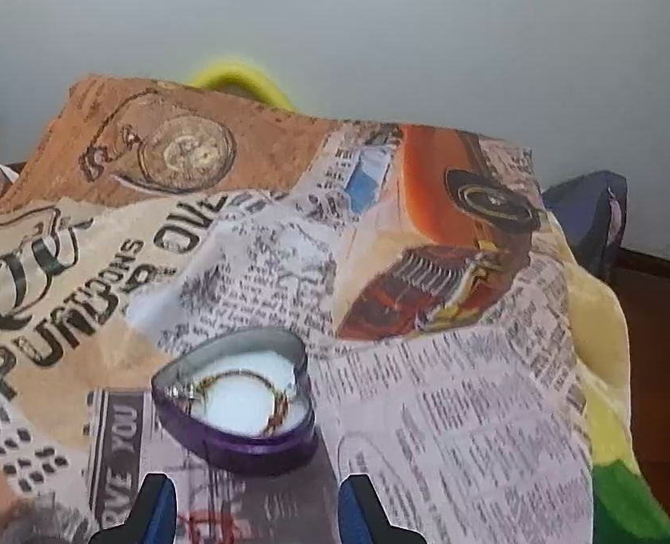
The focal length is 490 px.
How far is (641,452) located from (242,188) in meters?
1.102

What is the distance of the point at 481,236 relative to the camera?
1.964 feet

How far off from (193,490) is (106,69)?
1.499 meters

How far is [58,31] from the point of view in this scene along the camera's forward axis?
1271 millimetres

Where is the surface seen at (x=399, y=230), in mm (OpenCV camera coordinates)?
(79, -52, 605)

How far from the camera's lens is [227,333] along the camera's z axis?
1.056 ft

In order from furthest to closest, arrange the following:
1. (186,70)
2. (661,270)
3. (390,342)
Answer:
(661,270)
(186,70)
(390,342)

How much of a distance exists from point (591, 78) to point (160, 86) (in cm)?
126.4

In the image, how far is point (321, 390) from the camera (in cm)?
32.2

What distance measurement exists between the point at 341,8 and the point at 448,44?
31.4 centimetres

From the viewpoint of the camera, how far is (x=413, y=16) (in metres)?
1.271

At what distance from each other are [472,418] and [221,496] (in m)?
0.166

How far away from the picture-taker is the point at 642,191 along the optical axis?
4.926 ft

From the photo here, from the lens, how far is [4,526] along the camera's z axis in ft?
0.565

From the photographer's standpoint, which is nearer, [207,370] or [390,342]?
[207,370]

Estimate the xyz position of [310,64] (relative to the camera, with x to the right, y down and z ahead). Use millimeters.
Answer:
(-49, -615, 1370)

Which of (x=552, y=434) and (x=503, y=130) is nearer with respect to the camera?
(x=552, y=434)

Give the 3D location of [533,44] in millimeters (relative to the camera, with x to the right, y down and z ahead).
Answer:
(602, -690, 1277)

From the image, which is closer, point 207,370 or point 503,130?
point 207,370

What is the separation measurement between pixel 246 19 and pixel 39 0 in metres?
0.673

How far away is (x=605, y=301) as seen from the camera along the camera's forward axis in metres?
0.509

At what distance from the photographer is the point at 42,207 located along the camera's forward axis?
55.5 centimetres

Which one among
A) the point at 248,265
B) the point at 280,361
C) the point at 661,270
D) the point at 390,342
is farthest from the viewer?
the point at 661,270
